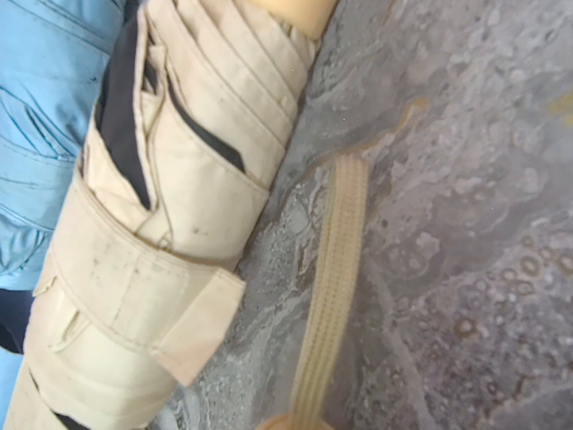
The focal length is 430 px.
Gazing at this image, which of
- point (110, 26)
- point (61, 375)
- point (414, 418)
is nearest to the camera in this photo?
point (414, 418)

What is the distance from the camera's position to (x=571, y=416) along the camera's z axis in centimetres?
9.2

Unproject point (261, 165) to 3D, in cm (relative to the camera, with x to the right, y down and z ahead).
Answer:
(-0.7, -1.3, 11.7)

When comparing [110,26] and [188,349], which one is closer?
[188,349]

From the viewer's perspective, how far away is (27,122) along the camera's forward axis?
0.151m

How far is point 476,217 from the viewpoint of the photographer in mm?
102

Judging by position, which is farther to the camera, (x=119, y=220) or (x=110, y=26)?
(x=110, y=26)

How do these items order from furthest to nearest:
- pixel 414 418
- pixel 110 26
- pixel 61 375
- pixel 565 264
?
1. pixel 110 26
2. pixel 61 375
3. pixel 414 418
4. pixel 565 264

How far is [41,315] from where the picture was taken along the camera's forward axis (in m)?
0.140

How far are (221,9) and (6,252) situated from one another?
0.408ft

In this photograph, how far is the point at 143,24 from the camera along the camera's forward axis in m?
0.118

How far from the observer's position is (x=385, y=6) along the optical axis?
113 millimetres

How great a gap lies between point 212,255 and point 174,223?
0.047 feet

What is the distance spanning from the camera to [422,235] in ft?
0.361

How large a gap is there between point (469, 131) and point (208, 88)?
2.52 inches

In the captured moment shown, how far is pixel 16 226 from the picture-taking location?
0.164 meters

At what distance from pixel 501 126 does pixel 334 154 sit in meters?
0.045

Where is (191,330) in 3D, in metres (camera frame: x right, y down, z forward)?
(-0.027, 0.030, 0.119)

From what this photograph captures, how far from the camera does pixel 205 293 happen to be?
119 millimetres

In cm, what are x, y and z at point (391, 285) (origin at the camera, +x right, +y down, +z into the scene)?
(2.9, 1.8, 11.6)

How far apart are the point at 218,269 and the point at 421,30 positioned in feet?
0.261

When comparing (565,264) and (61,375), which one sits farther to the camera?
(61,375)

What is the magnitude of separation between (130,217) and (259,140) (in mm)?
39
